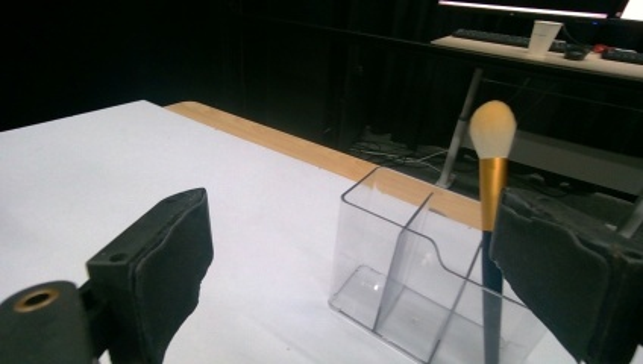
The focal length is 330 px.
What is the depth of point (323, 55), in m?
1.503
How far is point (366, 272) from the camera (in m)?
0.220
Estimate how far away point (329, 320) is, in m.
0.247
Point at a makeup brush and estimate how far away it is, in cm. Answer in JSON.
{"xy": [492, 125], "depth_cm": 19.9}
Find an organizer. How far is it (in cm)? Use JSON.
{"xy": [407, 291], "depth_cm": 20.5}
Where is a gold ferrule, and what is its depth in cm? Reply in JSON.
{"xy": [495, 164], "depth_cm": 20.2}
